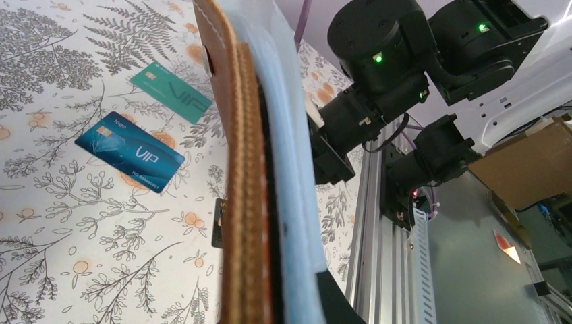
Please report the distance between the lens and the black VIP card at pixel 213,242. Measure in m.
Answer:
Looking through the camera, the black VIP card at pixel 213,242 is about 0.283 meters away.
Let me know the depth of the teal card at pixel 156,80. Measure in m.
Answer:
Measured from the camera, the teal card at pixel 156,80 is 0.346 meters away.
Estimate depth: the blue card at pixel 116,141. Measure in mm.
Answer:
Measured from the camera, the blue card at pixel 116,141 is 278 millimeters away.
